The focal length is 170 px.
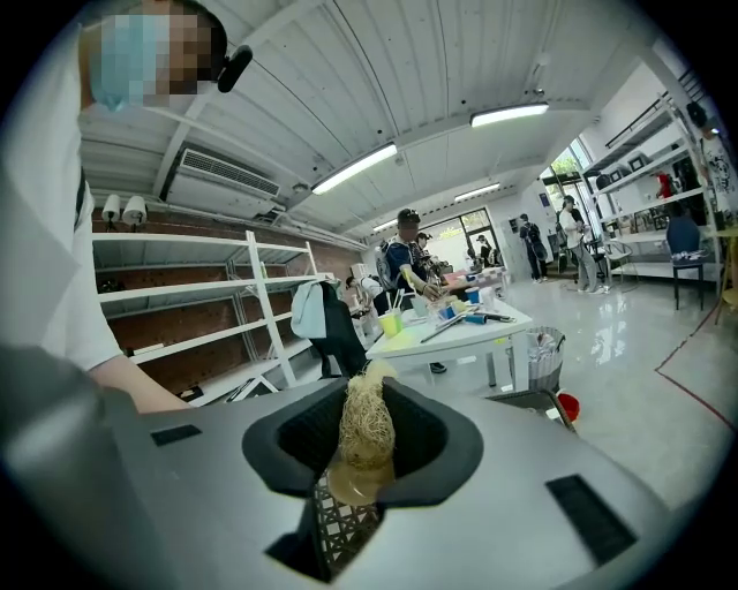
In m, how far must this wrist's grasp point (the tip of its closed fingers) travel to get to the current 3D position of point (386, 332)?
0.66

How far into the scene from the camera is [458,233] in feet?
14.87

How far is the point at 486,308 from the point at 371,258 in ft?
16.48

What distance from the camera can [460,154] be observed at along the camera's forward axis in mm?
2433

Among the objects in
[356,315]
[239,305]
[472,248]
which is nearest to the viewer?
[239,305]

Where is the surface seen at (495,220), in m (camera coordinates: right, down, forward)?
(3.660, -2.001, 4.078)

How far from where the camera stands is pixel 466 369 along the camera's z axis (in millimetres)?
1451

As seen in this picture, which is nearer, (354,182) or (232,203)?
(232,203)

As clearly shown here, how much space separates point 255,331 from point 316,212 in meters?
2.63

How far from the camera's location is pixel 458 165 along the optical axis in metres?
2.76

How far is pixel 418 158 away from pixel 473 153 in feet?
3.75

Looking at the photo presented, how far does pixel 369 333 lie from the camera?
395.5cm

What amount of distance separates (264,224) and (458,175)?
13.119ft

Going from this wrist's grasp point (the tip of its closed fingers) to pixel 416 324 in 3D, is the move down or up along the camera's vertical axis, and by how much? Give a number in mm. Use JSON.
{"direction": "down", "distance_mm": 112}

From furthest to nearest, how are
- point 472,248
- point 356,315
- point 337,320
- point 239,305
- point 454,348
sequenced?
point 472,248, point 356,315, point 239,305, point 337,320, point 454,348

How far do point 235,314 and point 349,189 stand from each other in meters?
2.76

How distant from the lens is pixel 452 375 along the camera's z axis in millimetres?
1458

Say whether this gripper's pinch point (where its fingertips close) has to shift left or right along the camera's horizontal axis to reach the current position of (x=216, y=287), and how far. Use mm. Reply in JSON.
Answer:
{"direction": "left", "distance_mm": 1305}

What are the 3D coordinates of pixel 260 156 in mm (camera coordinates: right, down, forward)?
(-1140, -1449, 1411)

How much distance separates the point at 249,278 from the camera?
2.13m

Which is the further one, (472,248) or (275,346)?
(472,248)

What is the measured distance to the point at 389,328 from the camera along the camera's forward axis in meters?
0.74

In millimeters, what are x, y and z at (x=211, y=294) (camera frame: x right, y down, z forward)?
(-1554, 35, 1407)

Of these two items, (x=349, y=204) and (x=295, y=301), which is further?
(x=349, y=204)

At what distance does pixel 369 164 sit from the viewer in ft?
6.17

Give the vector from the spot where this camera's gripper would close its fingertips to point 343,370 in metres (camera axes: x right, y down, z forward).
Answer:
(-0.157, 0.506, 1.045)

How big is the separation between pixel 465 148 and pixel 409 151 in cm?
105.8
